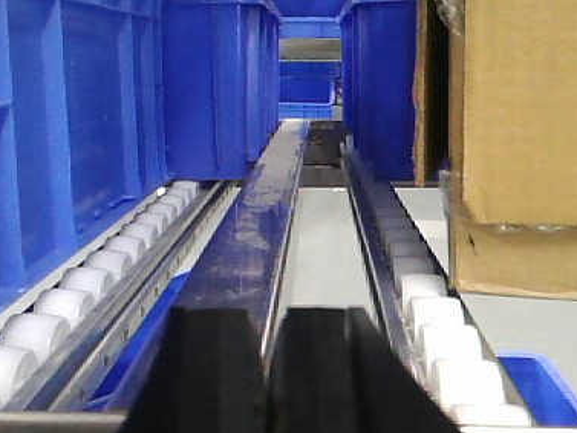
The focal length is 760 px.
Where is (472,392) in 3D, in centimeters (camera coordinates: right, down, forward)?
(6.3, 6.0, 26.9)

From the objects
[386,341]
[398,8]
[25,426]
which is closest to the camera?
[386,341]

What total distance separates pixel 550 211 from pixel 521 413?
0.103 m

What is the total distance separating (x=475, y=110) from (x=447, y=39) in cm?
5.8

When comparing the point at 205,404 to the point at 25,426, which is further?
the point at 25,426

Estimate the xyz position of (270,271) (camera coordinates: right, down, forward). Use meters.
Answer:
(-0.008, 0.024, 0.327)

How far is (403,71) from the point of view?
64.1 cm

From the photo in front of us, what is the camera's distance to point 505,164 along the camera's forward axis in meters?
0.329

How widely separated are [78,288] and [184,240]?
7.46 inches

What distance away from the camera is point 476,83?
1.066ft

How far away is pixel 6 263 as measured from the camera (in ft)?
0.993

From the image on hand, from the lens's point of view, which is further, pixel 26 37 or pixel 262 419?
pixel 26 37

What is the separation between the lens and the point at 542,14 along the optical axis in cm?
31.6

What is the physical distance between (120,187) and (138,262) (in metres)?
0.062

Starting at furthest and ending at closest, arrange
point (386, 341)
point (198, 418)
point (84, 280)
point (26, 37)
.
point (84, 280) → point (26, 37) → point (386, 341) → point (198, 418)

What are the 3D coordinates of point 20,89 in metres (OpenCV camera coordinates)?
(-0.114, -0.054, 0.313)

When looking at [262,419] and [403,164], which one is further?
[403,164]

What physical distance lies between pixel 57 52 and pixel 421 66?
0.176 meters

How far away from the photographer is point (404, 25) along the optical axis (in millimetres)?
630

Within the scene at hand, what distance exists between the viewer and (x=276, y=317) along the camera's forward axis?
346mm

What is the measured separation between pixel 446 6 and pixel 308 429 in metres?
0.276

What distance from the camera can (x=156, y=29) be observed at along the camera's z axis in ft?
1.961

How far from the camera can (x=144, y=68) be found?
552 mm
